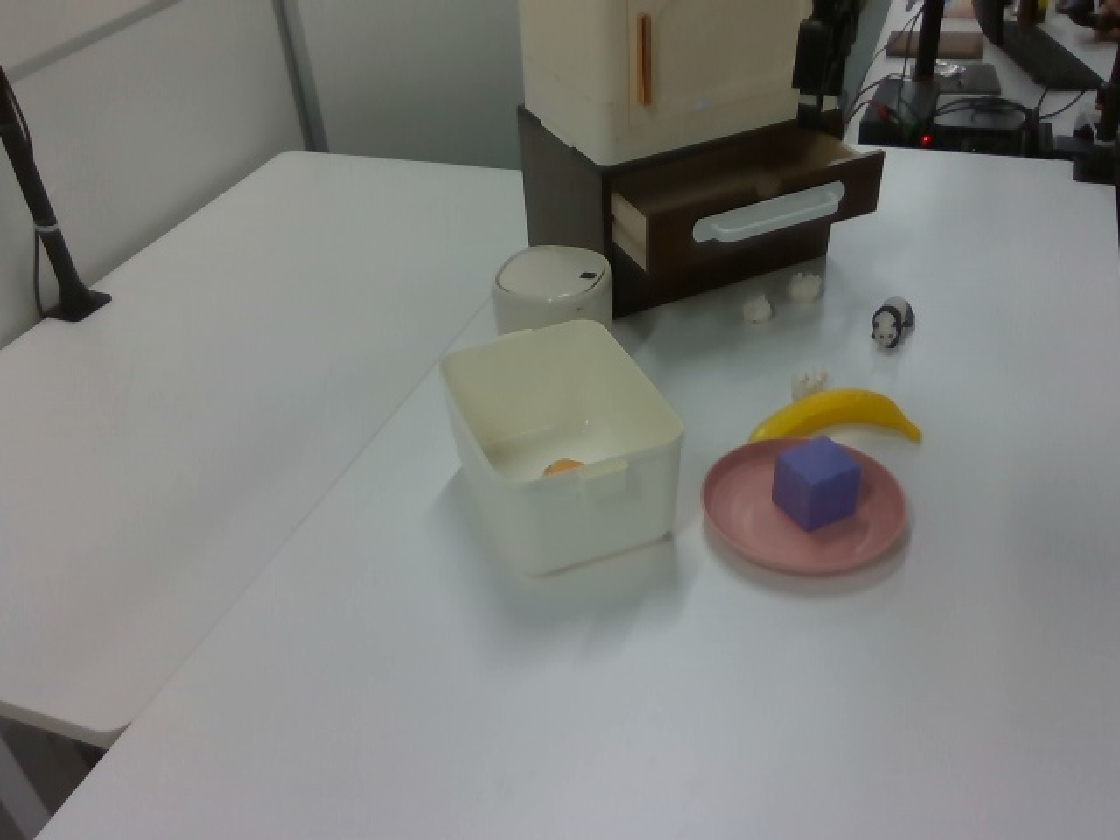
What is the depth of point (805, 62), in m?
0.957
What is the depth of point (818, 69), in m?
0.956
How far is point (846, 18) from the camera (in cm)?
99.8
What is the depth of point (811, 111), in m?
0.997
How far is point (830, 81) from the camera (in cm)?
107.4
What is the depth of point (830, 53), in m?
0.992
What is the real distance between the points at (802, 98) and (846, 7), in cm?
9.5
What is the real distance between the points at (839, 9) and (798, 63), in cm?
6.5
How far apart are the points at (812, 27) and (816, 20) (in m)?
0.027
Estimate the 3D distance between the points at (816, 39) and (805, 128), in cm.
9.3
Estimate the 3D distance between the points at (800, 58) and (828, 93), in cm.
13.6
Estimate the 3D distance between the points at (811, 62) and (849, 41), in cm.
10.0
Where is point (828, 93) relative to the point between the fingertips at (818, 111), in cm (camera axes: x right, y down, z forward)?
1.8, -2.7, 3.0
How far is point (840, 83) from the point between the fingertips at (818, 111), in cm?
4.7
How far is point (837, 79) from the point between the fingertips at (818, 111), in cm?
4.8
